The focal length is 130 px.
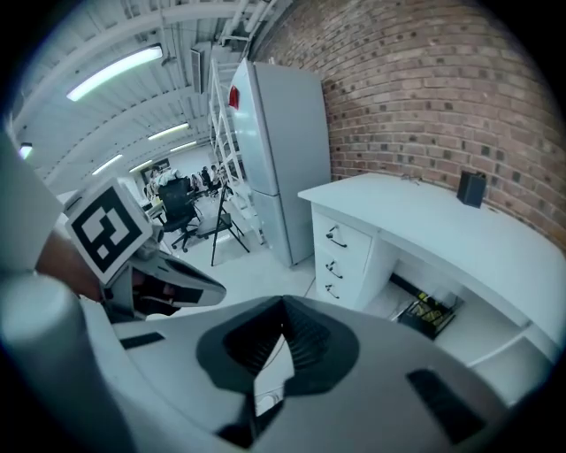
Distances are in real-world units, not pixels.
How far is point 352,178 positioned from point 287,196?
419 mm

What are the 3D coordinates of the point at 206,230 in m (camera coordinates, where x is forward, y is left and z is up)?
(1.237, 0.784, -0.024)

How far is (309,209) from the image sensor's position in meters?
1.024

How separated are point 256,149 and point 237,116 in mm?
359

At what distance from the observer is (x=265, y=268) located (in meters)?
1.219

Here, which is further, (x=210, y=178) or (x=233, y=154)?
(x=210, y=178)

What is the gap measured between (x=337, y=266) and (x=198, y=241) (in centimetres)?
201.2

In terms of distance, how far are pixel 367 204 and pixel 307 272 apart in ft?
2.762

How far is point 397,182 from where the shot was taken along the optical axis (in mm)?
534

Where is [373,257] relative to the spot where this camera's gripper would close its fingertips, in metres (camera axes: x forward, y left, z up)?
(0.308, -0.324, -0.052)

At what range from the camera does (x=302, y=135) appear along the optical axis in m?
0.761

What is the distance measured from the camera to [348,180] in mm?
651

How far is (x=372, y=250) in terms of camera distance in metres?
0.390

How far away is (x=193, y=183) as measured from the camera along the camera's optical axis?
4.092 metres

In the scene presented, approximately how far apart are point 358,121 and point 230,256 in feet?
5.585

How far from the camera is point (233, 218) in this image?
2354 millimetres

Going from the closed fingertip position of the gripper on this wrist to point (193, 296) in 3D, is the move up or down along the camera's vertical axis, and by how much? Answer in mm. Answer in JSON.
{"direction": "down", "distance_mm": 23}

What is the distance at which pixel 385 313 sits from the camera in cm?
65.0

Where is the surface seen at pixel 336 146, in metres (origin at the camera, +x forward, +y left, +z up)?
(0.919, -0.415, 0.647)

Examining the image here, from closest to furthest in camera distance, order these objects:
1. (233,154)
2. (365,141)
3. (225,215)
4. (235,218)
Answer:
(365,141)
(233,154)
(225,215)
(235,218)

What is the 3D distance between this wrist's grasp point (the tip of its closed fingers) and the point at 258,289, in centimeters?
104.7

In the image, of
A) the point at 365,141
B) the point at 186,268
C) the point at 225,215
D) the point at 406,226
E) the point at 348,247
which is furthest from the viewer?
the point at 225,215

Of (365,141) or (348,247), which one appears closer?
(348,247)

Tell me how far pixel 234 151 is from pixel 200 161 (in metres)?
4.758

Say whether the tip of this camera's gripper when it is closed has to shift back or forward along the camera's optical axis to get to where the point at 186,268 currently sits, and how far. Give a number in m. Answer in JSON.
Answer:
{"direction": "forward", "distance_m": 0.048}

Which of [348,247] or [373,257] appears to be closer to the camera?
[373,257]

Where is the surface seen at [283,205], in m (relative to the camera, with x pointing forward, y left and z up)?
(0.886, 0.004, 0.151)
